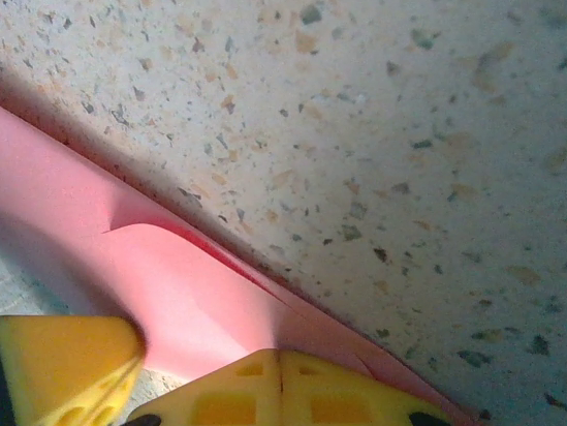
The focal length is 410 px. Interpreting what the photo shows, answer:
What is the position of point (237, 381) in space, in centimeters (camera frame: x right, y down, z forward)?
(-0.9, 3.1, 7.5)

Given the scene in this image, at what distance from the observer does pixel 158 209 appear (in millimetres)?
93

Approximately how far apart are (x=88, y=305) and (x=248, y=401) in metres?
0.112

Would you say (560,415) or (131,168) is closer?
(560,415)

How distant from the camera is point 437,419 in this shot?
0.061m

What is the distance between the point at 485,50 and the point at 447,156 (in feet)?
0.041

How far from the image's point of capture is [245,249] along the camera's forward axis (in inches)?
3.24

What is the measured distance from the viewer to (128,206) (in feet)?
0.326

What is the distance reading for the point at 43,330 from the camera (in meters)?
0.117

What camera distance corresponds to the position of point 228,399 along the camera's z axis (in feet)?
0.234

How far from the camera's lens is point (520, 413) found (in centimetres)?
6.1

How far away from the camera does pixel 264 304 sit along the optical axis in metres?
0.084

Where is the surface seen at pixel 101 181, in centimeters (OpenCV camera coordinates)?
(-4.6, -0.8, 10.1)

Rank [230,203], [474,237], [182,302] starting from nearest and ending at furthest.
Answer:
[474,237] → [230,203] → [182,302]

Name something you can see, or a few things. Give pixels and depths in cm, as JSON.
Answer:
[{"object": "paper", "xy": [101, 237], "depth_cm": 11.8}]

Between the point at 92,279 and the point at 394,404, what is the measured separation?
0.114 m

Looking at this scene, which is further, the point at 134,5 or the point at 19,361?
the point at 19,361

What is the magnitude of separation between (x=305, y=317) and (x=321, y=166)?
3.2 cm
